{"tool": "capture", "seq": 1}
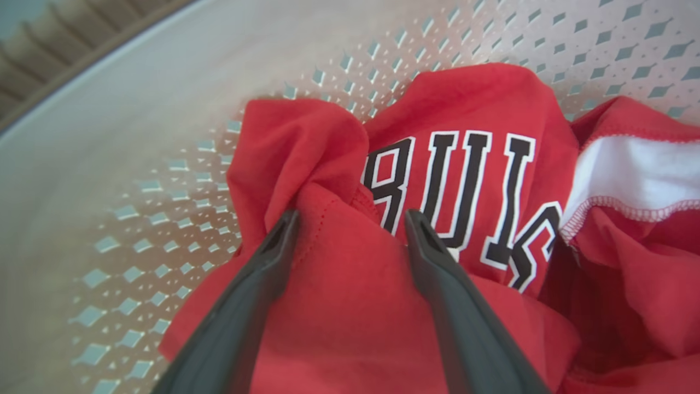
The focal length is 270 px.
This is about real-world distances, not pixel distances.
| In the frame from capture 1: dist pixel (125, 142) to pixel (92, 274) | 4.9 cm |
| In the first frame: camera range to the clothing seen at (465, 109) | 15.6 cm |
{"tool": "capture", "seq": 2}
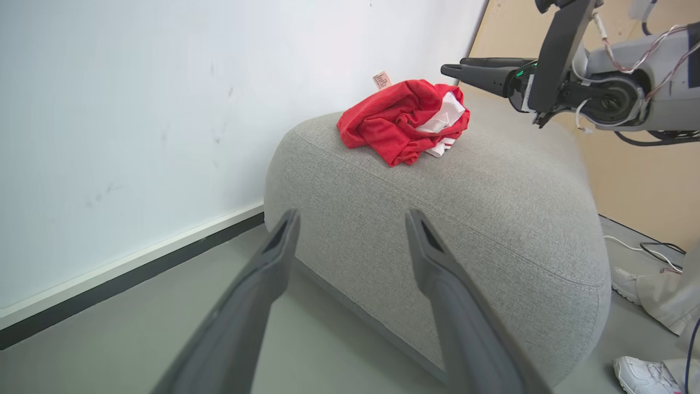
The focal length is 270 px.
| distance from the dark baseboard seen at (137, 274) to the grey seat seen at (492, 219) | 60.7 cm |
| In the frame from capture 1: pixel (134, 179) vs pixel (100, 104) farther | pixel (134, 179) |
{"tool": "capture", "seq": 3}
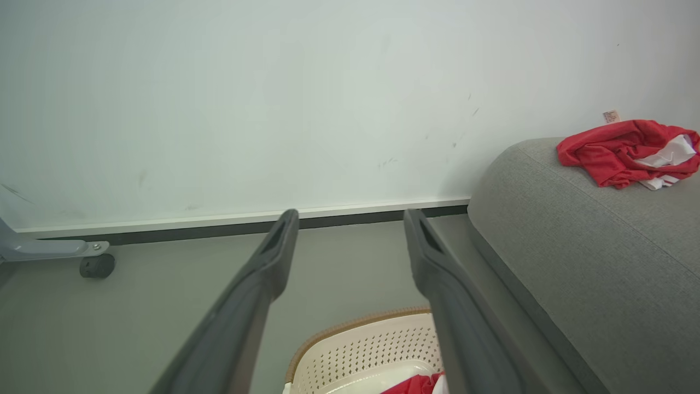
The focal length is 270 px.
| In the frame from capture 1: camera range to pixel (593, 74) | 14.7 cm |
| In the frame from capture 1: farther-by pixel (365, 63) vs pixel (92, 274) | 4.1 cm |
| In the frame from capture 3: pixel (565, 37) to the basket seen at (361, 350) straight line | 83.8 cm |
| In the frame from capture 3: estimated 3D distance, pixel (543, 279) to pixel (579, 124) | 57.9 cm |
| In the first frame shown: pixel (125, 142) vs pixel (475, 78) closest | pixel (125, 142) |
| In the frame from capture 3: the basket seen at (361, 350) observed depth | 45.4 cm |
